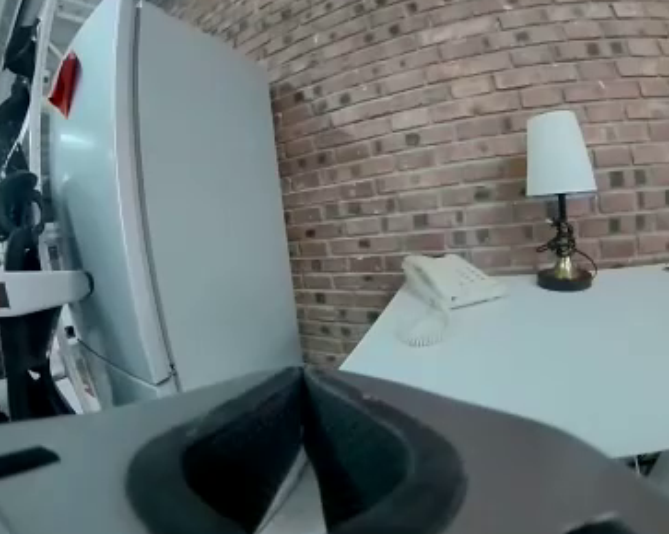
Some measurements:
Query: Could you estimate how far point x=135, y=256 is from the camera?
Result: About 412 millimetres
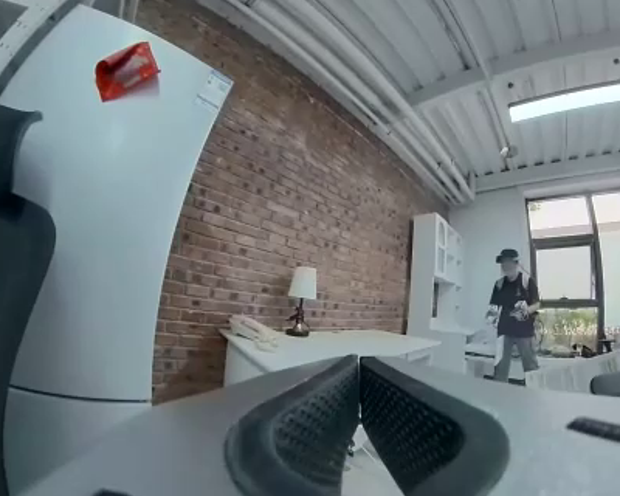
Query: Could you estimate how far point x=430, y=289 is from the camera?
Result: About 1925 millimetres
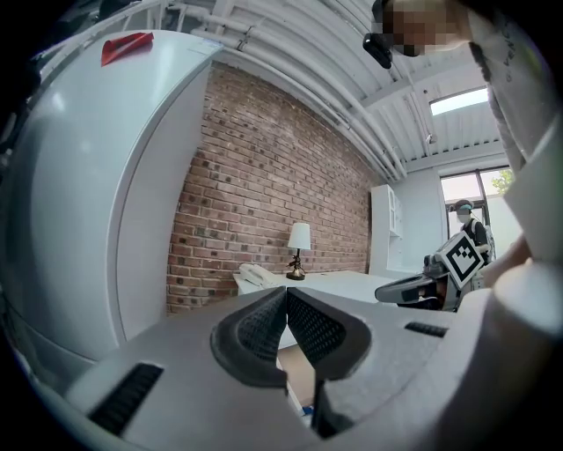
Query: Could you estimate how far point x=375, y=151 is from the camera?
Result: About 1670 millimetres
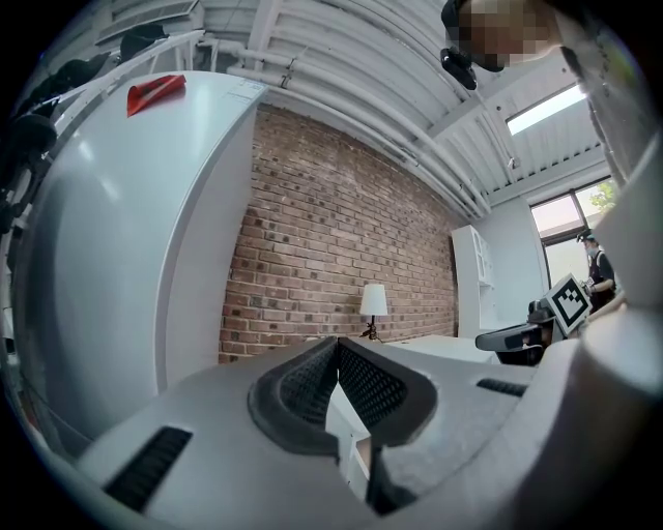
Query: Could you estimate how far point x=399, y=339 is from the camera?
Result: About 1027 millimetres
